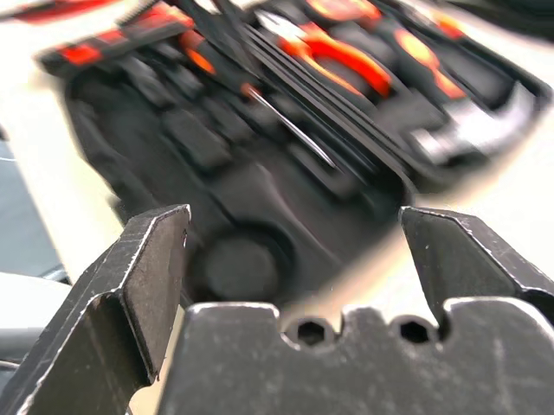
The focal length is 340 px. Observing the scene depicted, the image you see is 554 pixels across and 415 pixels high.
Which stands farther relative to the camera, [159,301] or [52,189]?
[52,189]

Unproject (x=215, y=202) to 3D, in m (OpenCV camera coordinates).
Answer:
(-0.034, 0.000, 0.200)

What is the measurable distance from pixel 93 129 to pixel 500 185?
0.260 m

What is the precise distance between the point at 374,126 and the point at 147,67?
176mm

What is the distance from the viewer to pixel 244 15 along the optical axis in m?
0.305

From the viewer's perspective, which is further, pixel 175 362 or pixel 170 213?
pixel 170 213

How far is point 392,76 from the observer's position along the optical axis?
25.2 centimetres

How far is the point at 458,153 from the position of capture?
213mm

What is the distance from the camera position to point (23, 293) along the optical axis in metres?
0.377

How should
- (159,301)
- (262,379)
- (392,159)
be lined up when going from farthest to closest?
1. (392,159)
2. (159,301)
3. (262,379)

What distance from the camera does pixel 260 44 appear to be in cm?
26.9

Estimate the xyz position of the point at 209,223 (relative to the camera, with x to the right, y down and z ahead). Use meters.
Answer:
(-0.037, 0.012, 0.195)

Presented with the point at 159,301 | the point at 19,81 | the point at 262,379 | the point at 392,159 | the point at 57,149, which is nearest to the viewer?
the point at 262,379

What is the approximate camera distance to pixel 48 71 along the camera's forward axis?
0.965ft

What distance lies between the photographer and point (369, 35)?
286 millimetres

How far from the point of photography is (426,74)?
0.819 feet

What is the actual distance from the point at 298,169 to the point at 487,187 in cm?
11.7

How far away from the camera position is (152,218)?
80 mm

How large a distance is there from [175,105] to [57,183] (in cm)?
9.8

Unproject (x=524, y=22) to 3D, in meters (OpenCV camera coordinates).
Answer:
(0.233, -0.168, 0.324)

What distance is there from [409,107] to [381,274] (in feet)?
0.399

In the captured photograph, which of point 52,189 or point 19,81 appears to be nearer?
point 52,189

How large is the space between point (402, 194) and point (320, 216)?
47mm
